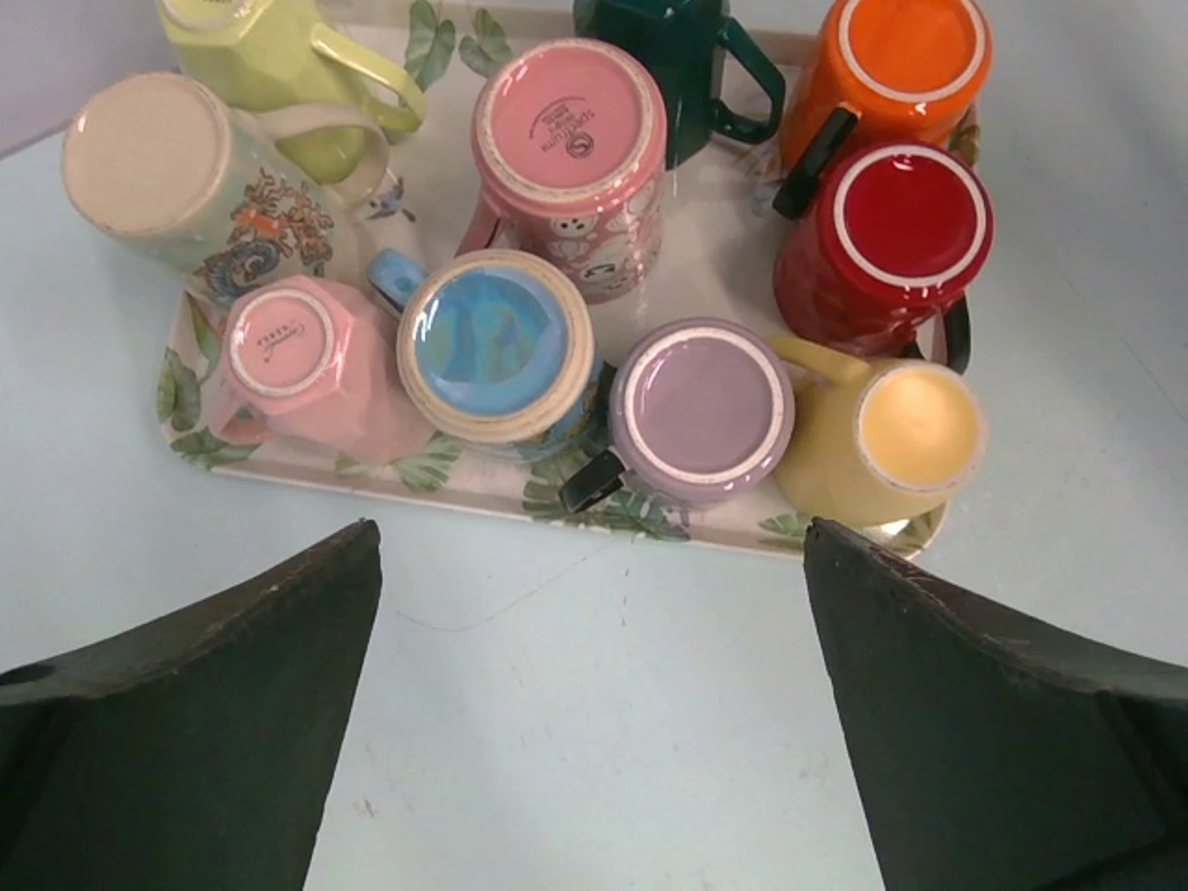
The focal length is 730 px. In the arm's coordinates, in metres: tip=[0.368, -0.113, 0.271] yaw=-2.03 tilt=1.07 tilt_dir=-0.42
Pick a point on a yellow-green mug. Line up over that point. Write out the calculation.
Yellow-green mug: pixel (279, 47)
Spot straight below the gripper: (629, 568)
Error right in the image ≈ -0.164 m
Error up in the image ≈ 0.249 m
Image right, in the arm's axes = (cos(yaw), sin(yaw)) = (cos(-2.03), sin(-2.03)) = (-0.443, -0.896)
Image up, in the arm's axes = (-sin(yaw), cos(yaw)) = (0.896, -0.443)
Move = error right × image right + error up × image up = -0.164 × (-0.443, -0.896) + 0.249 × (0.896, -0.443) = (0.296, 0.037) m
Target = tip + move = (0.368, -0.113) + (0.296, 0.037) = (0.664, -0.076) m
Length of the move = √(0.296² + 0.037²) = 0.298 m
Lined up before moving (within 0.02 m)? 0.298 ≥ 0.02, so no
